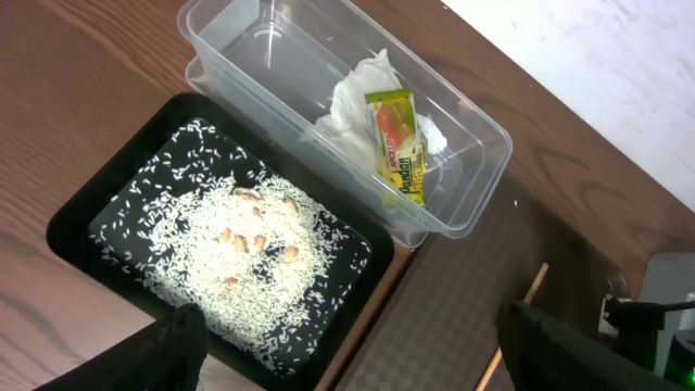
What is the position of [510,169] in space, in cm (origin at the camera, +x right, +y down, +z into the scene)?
(22.1, -3.7, 48.5)

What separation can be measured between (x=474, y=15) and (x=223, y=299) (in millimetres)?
501

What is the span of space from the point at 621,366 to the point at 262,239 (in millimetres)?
341

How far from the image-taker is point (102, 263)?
0.326 metres

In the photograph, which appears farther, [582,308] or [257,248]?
[582,308]

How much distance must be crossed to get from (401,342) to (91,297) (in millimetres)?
312

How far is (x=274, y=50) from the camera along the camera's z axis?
421 millimetres

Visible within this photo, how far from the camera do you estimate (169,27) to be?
1.294 ft

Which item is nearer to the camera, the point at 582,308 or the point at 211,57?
the point at 211,57

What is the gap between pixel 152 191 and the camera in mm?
352

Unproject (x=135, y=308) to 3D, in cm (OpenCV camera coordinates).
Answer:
(-20.3, 10.6, 32.9)

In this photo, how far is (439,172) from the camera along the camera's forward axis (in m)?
0.431

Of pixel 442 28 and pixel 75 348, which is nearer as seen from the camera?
pixel 75 348

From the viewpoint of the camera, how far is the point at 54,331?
30.9cm

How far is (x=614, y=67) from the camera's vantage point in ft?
1.511

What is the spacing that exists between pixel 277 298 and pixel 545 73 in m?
0.491

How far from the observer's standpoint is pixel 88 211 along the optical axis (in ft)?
1.075

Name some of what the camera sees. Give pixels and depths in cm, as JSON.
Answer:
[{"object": "yellow wrapper", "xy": [399, 147], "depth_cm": 39.7}]
